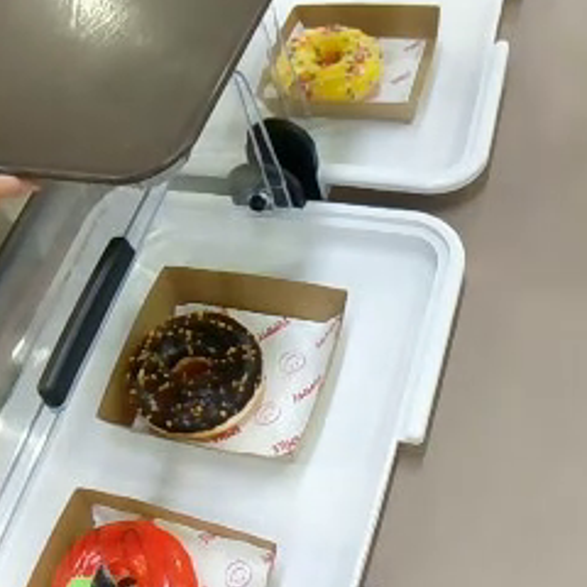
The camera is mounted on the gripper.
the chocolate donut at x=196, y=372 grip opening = 89 mm
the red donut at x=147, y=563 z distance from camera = 505 mm
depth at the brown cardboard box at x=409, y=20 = 770 mm
